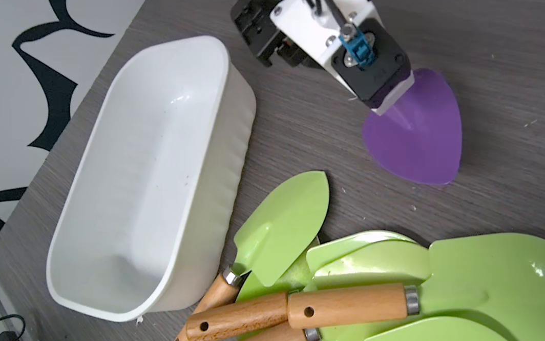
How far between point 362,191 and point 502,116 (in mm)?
118

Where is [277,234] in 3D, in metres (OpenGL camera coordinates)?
(0.006, -0.049, -0.284)

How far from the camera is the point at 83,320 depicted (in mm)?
405

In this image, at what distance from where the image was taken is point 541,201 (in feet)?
0.646

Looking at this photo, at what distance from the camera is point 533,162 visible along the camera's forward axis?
8.15 inches

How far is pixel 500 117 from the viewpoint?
230 millimetres

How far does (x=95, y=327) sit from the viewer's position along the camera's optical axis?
0.392 meters

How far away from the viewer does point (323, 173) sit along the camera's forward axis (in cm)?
29.3

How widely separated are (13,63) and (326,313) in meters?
0.572

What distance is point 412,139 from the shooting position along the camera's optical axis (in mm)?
206

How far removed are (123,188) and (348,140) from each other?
0.827ft

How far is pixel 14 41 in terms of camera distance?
1.852 feet

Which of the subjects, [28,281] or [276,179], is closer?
[276,179]

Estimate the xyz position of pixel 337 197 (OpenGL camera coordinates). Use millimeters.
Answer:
(56, -22, -284)

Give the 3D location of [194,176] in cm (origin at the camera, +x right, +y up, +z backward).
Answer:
(-5.8, -0.5, -28.7)

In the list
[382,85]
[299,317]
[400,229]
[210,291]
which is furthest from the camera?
[210,291]

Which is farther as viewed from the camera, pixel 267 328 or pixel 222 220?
pixel 222 220

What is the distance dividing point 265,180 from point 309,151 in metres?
0.050

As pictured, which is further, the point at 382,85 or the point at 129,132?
the point at 129,132

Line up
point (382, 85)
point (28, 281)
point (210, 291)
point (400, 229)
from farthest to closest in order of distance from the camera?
point (28, 281)
point (210, 291)
point (400, 229)
point (382, 85)

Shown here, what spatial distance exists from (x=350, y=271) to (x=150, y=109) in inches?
11.58

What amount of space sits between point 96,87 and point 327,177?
1.395ft

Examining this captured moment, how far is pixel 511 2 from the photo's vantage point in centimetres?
25.4
